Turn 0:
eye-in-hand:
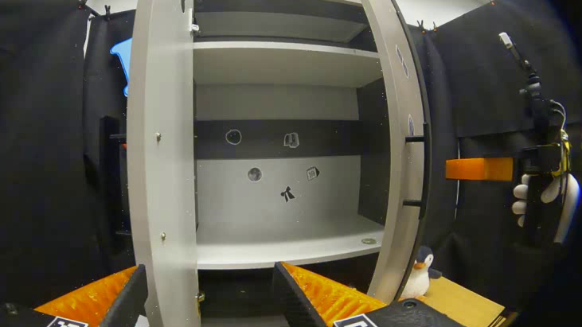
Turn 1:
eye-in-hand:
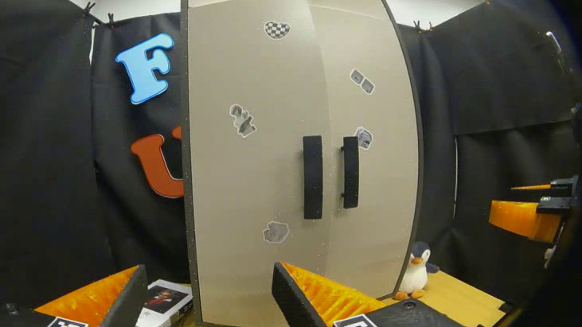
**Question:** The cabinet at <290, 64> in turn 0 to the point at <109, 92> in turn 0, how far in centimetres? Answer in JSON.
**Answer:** {"value_cm": 76.9}

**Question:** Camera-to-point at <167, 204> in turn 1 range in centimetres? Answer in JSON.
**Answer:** {"value_cm": 96.2}

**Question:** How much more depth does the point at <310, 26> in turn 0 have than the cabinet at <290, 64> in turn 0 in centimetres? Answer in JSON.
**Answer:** {"value_cm": 7.8}

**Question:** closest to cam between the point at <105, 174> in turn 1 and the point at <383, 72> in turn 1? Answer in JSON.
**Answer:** {"value": "point at <383, 72> in turn 1"}

